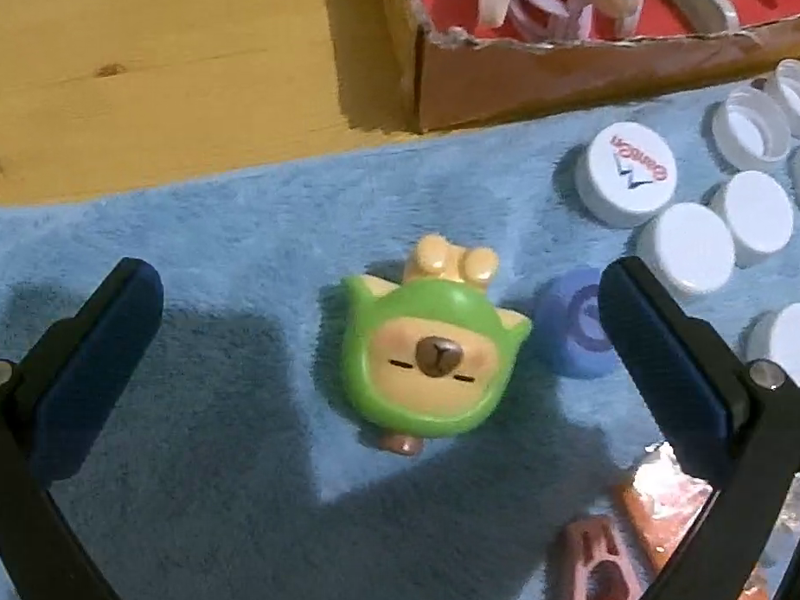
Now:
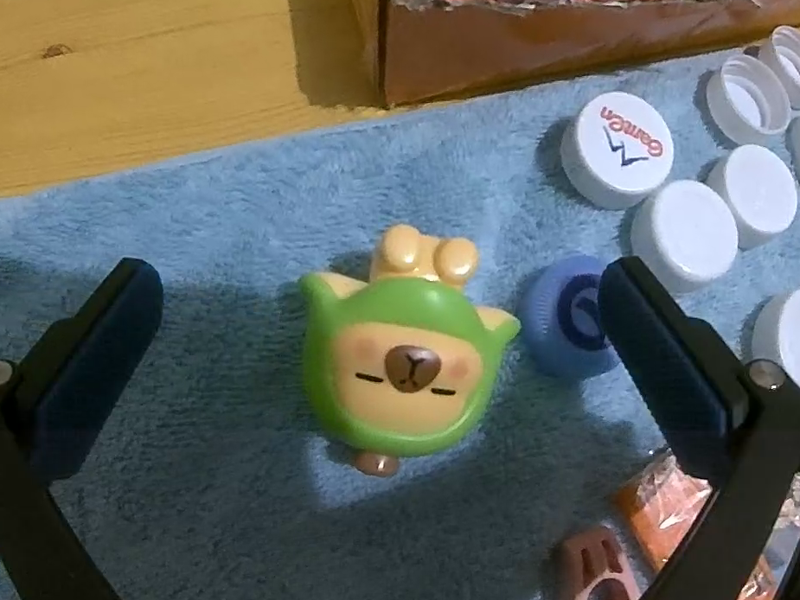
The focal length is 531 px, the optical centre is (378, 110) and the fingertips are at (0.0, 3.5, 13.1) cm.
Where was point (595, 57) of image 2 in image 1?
[610, 89]
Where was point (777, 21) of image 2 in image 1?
[782, 54]
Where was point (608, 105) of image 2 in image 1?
[618, 134]
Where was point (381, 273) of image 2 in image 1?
[413, 276]
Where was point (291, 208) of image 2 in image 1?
[331, 220]
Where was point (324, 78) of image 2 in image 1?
[364, 103]
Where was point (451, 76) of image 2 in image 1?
[478, 105]
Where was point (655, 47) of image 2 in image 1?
[666, 79]
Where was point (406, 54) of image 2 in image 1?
[438, 86]
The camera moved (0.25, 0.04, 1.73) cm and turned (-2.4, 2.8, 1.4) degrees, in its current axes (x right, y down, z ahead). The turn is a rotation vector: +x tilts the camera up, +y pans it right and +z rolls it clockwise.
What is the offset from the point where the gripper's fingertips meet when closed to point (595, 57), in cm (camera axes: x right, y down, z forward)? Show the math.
Match in image 1: (610, 89)
Lens distortion: too large to triangulate
Depth by eye ≈ 15.2 cm
Right of the camera ≈ 6.6 cm
Down from the camera ≈ -1.6 cm
From the fingertips = (right, down, depth) − fingertips = (6.6, -1.6, 15.2) − (0.0, 3.5, 13.1) = (6.6, -5.1, 2.1) cm
Between the fingers? no
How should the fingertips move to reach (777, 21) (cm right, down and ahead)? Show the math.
Match in image 1: (782, 54)
Lens distortion: too large to triangulate
Depth by eye ≈ 15.7 cm
Right of the camera ≈ 15.0 cm
Down from the camera ≈ -3.4 cm
From the fingertips = (right, down, depth) − fingertips = (15.0, -3.4, 15.7) − (0.0, 3.5, 13.1) = (15.0, -6.9, 2.6) cm
Between the fingers? no
